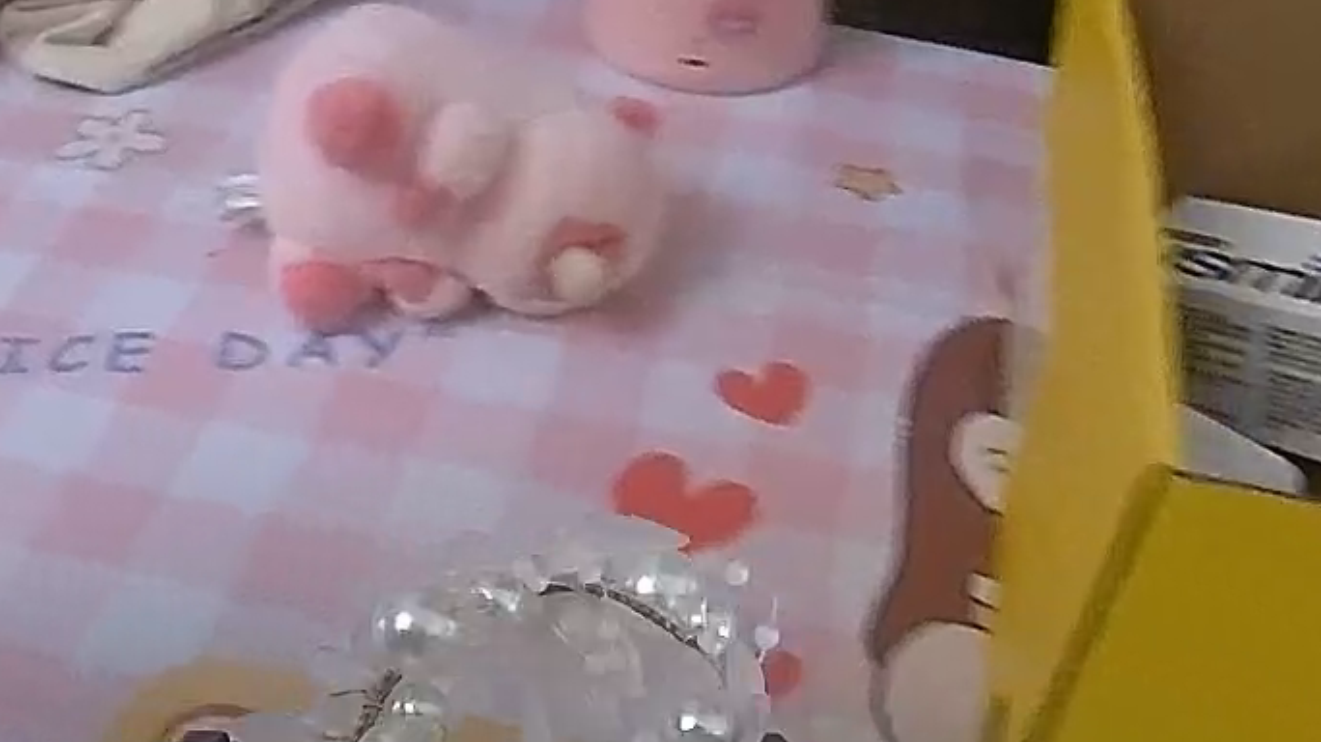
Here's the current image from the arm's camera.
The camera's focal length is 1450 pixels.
| grip width for the pink plush pig at 431,178 | 7 centimeters |
| the pink plush pig at 431,178 actual length | 10 centimeters |
| the pink plush pig at 431,178 z distance from camera | 35 centimeters |
